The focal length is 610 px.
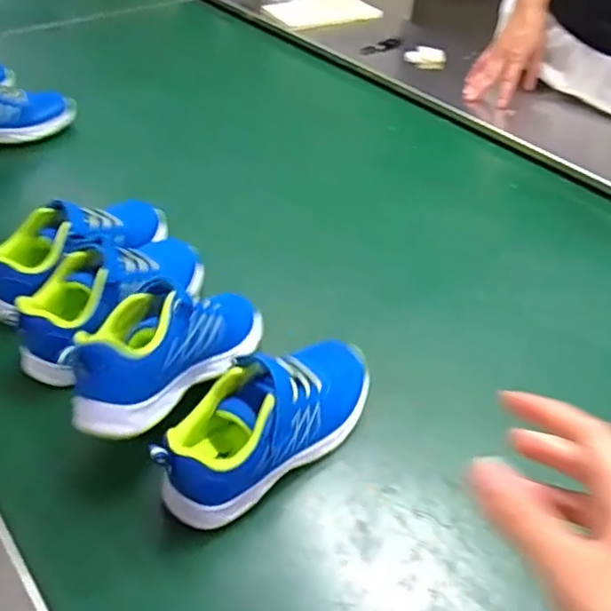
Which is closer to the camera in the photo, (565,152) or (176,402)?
(176,402)

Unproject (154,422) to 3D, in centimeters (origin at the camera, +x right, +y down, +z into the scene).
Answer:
(-11.4, 8.8, 45.7)

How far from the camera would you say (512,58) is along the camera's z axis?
36.45 inches

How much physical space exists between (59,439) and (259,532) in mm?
193

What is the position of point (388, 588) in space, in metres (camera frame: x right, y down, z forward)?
(0.058, 0.197, 0.422)

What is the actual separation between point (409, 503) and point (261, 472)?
119 millimetres

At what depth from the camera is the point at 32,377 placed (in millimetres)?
538

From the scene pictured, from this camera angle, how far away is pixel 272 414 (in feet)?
1.412

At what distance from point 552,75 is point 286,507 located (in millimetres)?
817

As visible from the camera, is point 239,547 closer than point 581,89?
Yes

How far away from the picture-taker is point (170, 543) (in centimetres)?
43.2

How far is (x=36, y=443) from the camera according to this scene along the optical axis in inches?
19.75

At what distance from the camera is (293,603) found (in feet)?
1.359

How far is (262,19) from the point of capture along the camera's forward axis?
1.164 metres

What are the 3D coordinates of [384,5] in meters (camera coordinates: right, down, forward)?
(0.332, -1.252, 2.531)

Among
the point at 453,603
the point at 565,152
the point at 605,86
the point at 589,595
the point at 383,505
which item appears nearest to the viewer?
the point at 589,595

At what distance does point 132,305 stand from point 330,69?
74.6cm

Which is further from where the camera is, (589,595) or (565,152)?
(565,152)

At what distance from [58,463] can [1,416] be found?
6.3 cm

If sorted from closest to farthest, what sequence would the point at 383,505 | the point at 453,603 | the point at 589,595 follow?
the point at 589,595 < the point at 453,603 < the point at 383,505

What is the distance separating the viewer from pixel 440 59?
41.21 inches

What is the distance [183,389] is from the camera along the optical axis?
47.5cm

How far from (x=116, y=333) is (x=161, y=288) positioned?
5.0 centimetres
